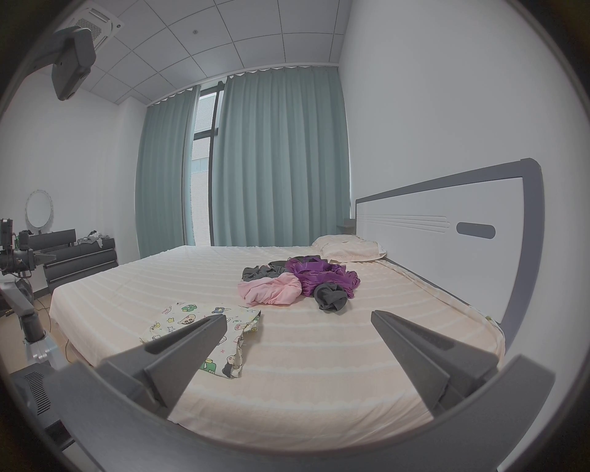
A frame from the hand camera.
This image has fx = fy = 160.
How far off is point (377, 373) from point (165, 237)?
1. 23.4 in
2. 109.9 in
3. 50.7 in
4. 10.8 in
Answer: 2
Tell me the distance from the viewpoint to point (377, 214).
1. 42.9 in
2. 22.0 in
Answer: 1
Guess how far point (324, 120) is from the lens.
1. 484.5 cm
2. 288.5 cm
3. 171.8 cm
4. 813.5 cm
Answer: 3
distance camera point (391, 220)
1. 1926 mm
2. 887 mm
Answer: 2
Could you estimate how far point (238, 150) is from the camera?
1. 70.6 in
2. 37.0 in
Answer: 1
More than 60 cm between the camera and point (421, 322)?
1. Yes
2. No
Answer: 2
